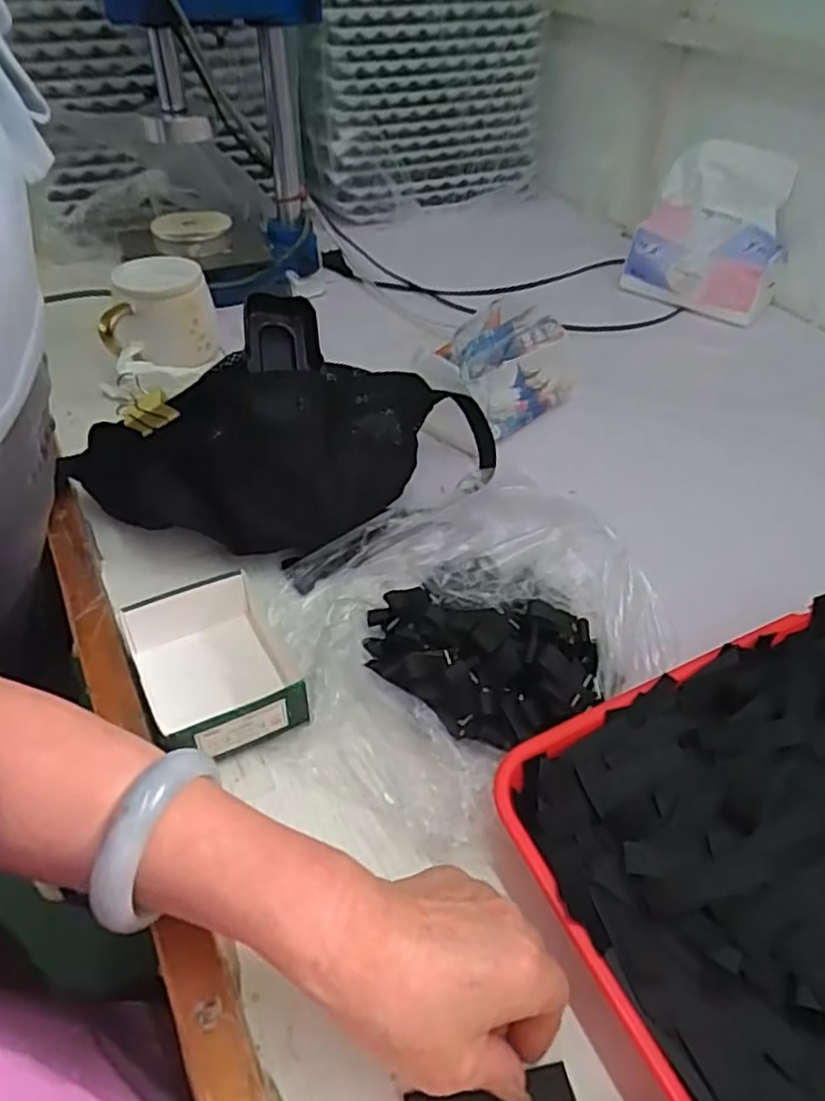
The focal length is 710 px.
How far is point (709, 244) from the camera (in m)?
0.73
